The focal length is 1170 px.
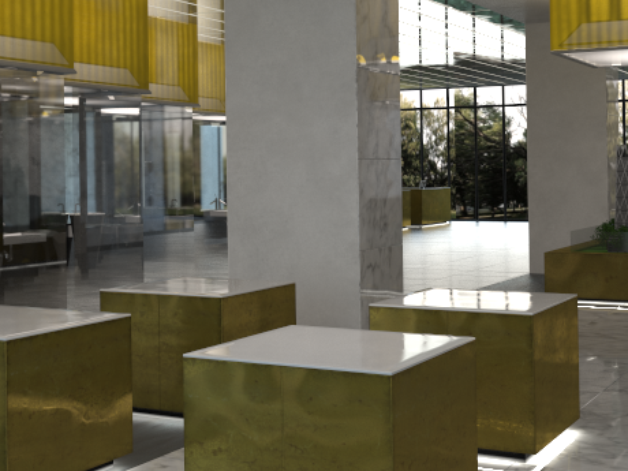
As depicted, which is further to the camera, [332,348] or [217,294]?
[217,294]

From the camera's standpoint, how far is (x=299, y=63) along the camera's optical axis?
1312cm

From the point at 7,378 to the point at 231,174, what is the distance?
251 inches

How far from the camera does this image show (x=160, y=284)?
440 inches

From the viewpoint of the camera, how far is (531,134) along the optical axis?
26089 millimetres

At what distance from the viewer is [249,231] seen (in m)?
13.5

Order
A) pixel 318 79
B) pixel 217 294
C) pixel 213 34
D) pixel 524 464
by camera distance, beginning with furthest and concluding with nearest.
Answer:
pixel 213 34 → pixel 318 79 → pixel 217 294 → pixel 524 464

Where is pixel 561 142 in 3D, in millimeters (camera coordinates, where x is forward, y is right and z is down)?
(25857, 5136, -2006)

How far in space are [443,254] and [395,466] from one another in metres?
25.7

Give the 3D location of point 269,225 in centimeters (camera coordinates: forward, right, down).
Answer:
(1338, -53, -11)

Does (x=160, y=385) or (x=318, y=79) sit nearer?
(x=160, y=385)

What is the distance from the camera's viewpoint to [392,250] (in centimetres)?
1389

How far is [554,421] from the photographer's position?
9.75 m

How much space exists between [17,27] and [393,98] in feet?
20.9

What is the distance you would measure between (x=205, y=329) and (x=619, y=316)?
33.0 feet

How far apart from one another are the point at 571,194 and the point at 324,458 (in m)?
20.1

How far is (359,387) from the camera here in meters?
6.47

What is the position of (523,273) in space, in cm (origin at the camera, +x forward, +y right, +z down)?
(2611, 435, 78)

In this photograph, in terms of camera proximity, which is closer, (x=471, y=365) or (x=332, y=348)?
(x=332, y=348)

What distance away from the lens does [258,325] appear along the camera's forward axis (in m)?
10.8

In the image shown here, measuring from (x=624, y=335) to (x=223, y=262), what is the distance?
13.9 m

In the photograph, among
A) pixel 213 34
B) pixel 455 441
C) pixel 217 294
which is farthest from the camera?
pixel 213 34

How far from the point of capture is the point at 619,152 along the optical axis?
22.3 meters
